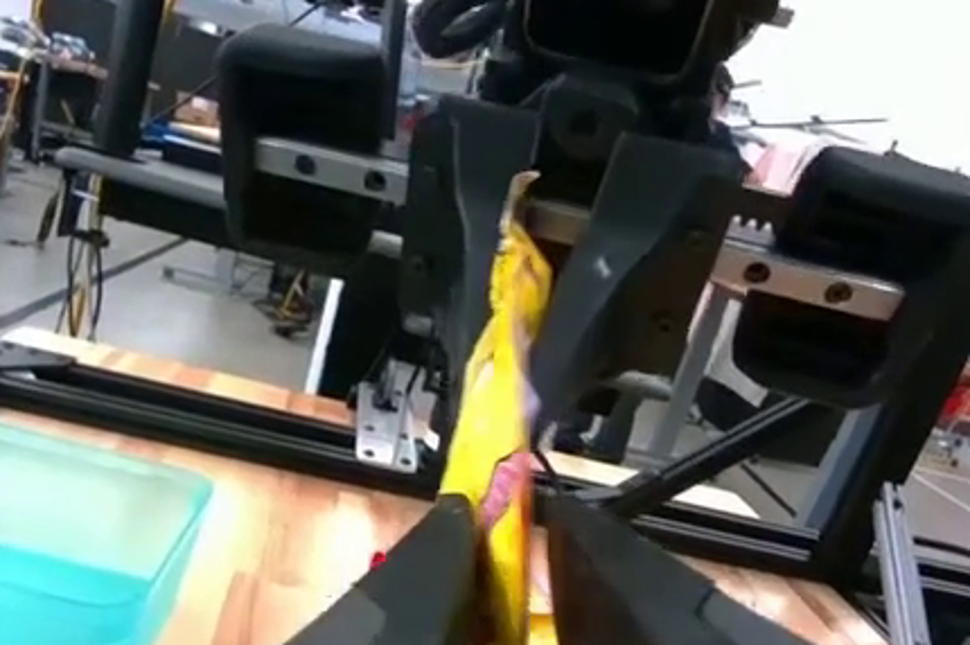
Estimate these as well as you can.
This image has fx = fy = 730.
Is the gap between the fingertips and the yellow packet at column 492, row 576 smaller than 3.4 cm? Yes
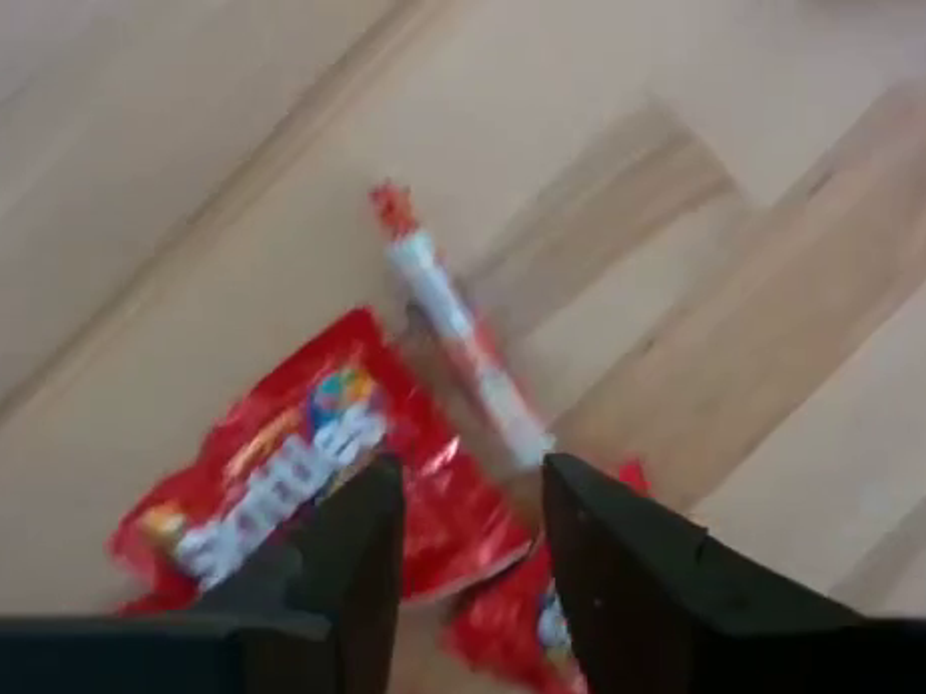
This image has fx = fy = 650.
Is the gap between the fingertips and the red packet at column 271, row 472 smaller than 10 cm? Yes
